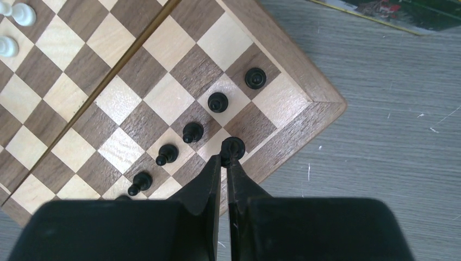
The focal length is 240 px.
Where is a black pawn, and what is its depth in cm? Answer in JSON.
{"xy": [168, 152], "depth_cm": 18.7}
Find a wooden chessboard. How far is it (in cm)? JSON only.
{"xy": [75, 152], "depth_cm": 19.9}
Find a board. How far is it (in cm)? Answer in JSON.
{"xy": [218, 37], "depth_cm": 17.2}
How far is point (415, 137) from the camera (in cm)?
20.2
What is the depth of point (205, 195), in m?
0.084
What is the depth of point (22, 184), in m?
0.210
